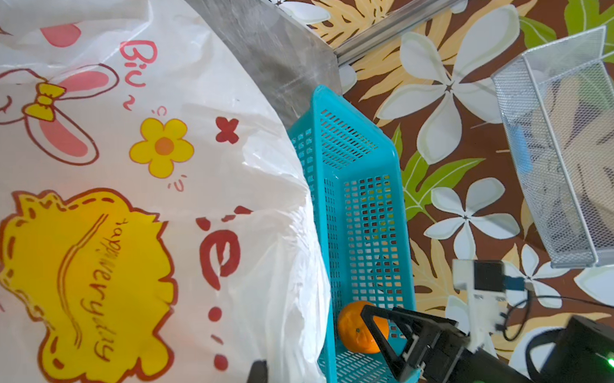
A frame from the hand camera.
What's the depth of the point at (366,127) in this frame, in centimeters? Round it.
Looks like 45 centimeters.

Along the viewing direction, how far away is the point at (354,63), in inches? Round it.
I'd say 29 inches.

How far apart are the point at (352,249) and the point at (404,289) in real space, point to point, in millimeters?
About 101 millimeters.

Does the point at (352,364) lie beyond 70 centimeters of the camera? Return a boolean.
false

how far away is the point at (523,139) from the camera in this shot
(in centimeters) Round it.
Approximately 45 centimeters.

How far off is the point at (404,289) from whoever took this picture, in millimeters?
The point at (404,289) sits about 485 millimeters away.

